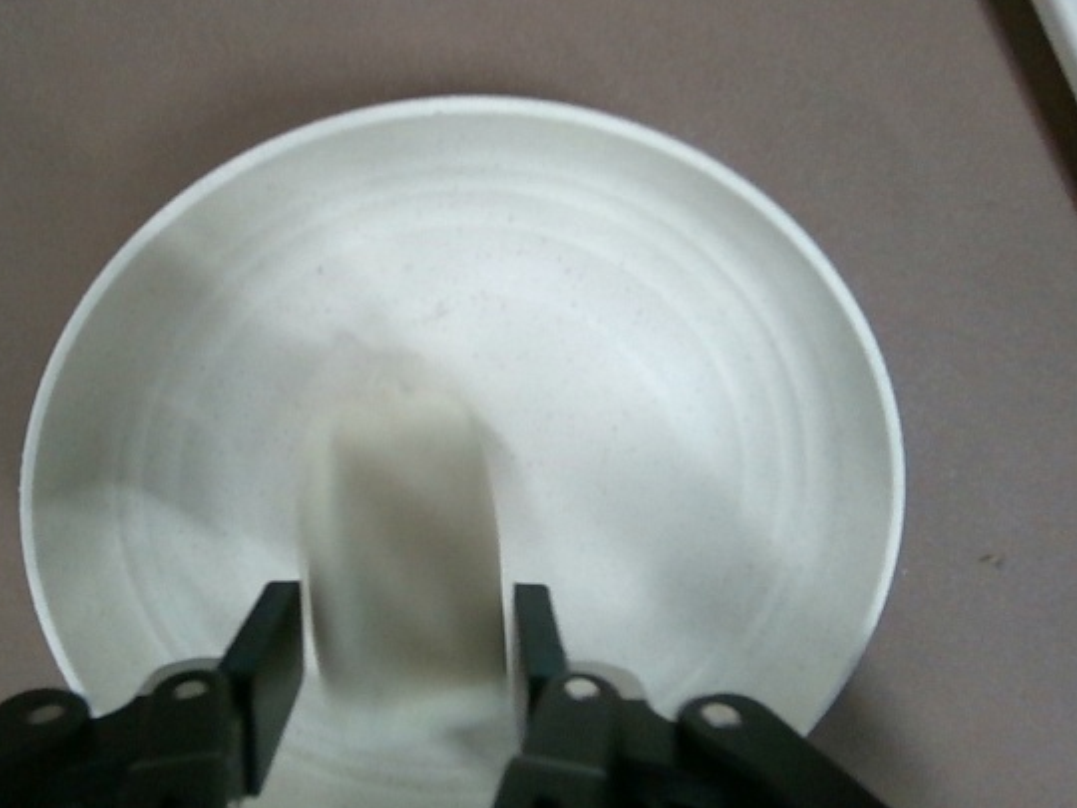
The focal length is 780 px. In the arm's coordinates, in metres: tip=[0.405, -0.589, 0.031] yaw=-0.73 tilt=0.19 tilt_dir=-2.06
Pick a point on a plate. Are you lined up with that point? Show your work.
Plate: at (667, 364)
Going straight down, the gripper lands at: (404, 656)
Error right in the image ≈ 0.063 m
Error up in the image ≈ 0.055 m
Image right, in the arm's axes = (cos(yaw), sin(yaw)) = (cos(-0.73), sin(-0.73)) = (0.745, -0.667)
Image up, in the arm's axes = (-sin(yaw), cos(yaw)) = (0.667, 0.745)
Move = error right × image right + error up × image up = 0.063 × (0.745, -0.667) + 0.055 × (0.667, 0.745) = (0.084, -0.001) m
New position = tip + move = (0.405, -0.589) + (0.084, -0.001) = (0.489, -0.590) m
Distance to move = √(0.084² + (-0.001)²) = 0.084 m
Lined up (within 0.02 m)? 0.084 ≥ 0.02, so no
